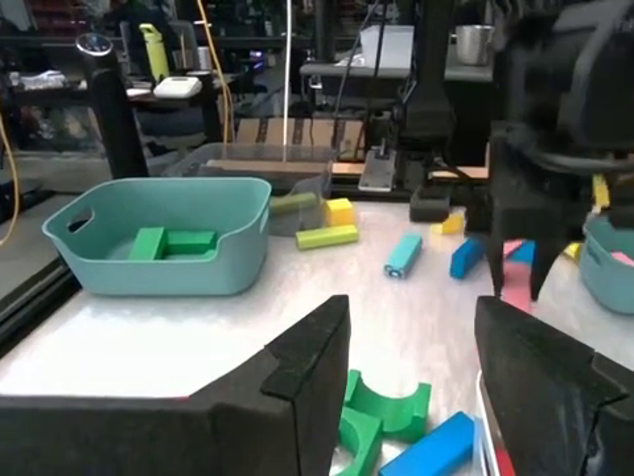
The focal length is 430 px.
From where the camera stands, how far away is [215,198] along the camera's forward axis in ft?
1.73

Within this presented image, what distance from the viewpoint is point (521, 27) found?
262 mm

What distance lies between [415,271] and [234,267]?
0.19 metres

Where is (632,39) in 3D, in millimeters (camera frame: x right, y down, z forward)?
(156, -99, 196)

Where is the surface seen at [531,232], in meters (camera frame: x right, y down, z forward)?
(0.139, -0.004, 0.264)

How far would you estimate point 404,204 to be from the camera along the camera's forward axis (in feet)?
2.02

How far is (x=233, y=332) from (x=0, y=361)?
18.9 centimetres

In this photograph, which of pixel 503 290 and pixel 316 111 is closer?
pixel 503 290

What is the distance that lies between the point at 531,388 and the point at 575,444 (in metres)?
0.01

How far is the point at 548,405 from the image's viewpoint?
65 millimetres

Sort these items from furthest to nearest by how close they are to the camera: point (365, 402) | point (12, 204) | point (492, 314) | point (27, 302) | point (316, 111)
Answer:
point (12, 204) > point (316, 111) > point (27, 302) > point (365, 402) > point (492, 314)

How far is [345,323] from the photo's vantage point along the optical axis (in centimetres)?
9.2

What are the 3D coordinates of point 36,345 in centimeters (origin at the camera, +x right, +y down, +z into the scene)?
(-24.4, 9.5, 39.9)

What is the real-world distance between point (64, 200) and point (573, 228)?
3198 millimetres

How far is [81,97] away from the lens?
6.299 ft

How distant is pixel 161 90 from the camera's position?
1941 mm

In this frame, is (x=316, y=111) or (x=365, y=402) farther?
(x=316, y=111)

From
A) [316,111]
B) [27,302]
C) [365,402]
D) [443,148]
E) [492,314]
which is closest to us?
[492,314]

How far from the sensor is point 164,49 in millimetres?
2215

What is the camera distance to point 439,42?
520 millimetres

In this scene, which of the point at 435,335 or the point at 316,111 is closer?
the point at 435,335

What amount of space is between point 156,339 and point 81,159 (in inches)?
145.37

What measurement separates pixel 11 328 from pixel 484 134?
2.801 feet
